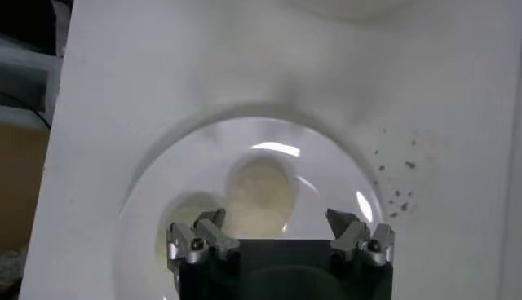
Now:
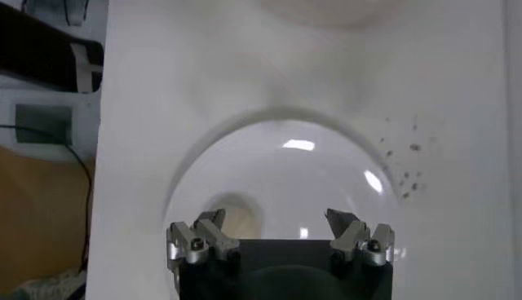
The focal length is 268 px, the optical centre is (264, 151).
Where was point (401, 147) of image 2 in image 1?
[395, 163]
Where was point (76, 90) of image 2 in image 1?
[53, 53]
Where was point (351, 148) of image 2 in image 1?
[341, 159]
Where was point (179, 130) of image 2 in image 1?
[150, 116]
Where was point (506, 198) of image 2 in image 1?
[497, 229]
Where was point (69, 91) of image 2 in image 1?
[45, 53]
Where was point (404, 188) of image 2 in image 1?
[393, 207]
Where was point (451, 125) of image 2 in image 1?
[451, 145]
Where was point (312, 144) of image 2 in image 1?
[298, 149]
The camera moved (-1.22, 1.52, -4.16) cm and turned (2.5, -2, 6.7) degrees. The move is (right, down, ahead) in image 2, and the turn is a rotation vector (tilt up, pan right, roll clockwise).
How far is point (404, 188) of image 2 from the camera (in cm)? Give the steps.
Match in image 1: (393, 207)
Lens distortion: small
Corrected for the turn = (393, 207) rotated by (-2.5, 2, -6.7) degrees = (412, 204)
Parallax in y = 204 - 188 = 16 px
Pixels from centre = 204 - 151 = 53 px
Depth = (focal length · move down - pixels from centre · move ahead) / parallax = (268 · 1.52 - 53 · (-4.16)) / 16 = (407.36 - (-220.48)) / 16 = 627.84 / 16 = 39.2 cm
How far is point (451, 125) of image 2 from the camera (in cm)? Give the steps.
Match in image 1: (451, 145)
Lens distortion: small
Corrected for the turn = (451, 145) rotated by (-2.5, 2, -6.7) degrees = (464, 134)
Parallax in x = 464 - 451 = 13 px
Pixels from centre = 464 - 264 = 200 px
Depth = (focal length · move right - pixels from centre · move ahead) / parallax = (268 · (-1.22) - 200 · (-4.16)) / 13 = (-326.96 - (-832)) / 13 = 505.04 / 13 = 38.8 cm
